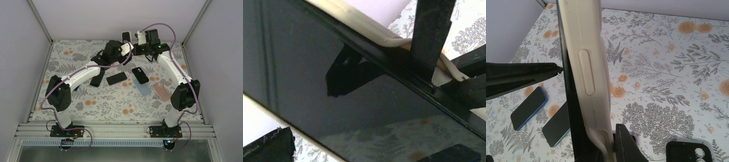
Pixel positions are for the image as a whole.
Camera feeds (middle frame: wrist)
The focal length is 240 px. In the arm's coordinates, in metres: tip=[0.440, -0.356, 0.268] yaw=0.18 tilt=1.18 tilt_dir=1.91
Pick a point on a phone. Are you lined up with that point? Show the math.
Phone: pixel (298, 71)
Where the gripper would land if lowered vertically: (401, 142)
Error right in the picture ≈ -0.031 m
Error up in the picture ≈ 0.021 m
Picture right, in the arm's axes = (cos(yaw), sin(yaw)) = (cos(0.18), sin(0.18)) = (0.984, 0.179)
Picture up, in the arm's axes = (-sin(yaw), cos(yaw)) = (-0.179, 0.984)
Move = error right × picture right + error up × picture up = -0.031 × (0.984, 0.179) + 0.021 × (-0.179, 0.984) = (-0.034, 0.015) m
Goal = tip + move = (0.440, -0.356) + (-0.034, 0.015) = (0.406, -0.341) m
Length of the move = √((-0.034)² + 0.015²) = 0.037 m
Lined up (within 0.02 m)? 0.037 ≥ 0.02, so no
